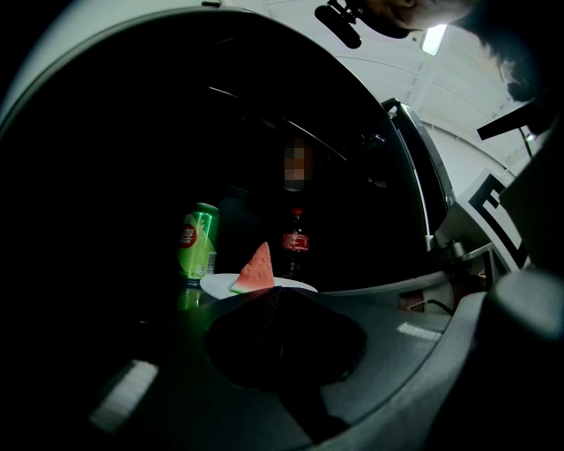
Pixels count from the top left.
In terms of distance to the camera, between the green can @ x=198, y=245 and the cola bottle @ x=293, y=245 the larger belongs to the cola bottle.
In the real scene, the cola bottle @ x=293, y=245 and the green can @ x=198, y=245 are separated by 16 cm, point to point.
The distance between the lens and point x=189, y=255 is 15 cm.
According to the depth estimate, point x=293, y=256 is 24 cm from the camera.
